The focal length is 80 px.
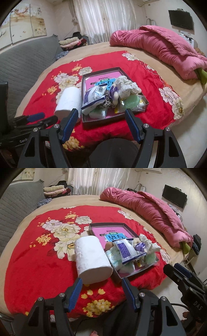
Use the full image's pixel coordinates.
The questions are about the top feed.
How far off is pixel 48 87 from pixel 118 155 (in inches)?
23.81

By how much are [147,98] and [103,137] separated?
0.710ft

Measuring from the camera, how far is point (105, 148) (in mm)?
169

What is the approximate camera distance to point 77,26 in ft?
6.953

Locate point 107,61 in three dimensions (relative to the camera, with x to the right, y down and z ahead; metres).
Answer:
(0.046, -0.230, 0.651)

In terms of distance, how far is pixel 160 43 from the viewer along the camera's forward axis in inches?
18.13

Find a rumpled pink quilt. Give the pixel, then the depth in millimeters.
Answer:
(161, 46), 451 millimeters

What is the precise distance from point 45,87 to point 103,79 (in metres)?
0.465

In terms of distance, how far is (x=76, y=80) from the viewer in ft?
1.642

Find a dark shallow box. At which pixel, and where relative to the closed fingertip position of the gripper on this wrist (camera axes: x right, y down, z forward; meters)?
(114, 120), offset (0.037, 0.067, 0.110)

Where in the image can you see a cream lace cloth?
[127, 86]

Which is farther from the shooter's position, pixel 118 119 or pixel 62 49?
pixel 62 49

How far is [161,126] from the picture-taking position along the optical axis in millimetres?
216

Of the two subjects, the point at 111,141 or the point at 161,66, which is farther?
the point at 161,66

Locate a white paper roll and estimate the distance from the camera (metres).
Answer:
(68, 100), 0.255 metres

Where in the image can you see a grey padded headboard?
[24,63]

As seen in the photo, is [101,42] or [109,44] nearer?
[109,44]

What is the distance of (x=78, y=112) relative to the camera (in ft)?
0.380

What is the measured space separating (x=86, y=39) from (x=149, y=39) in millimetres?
2376

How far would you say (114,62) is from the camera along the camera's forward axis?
61.0 centimetres

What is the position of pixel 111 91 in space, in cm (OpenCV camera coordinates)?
(2.9, 0.8, 24.7)

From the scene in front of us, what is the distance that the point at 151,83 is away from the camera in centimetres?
33.5
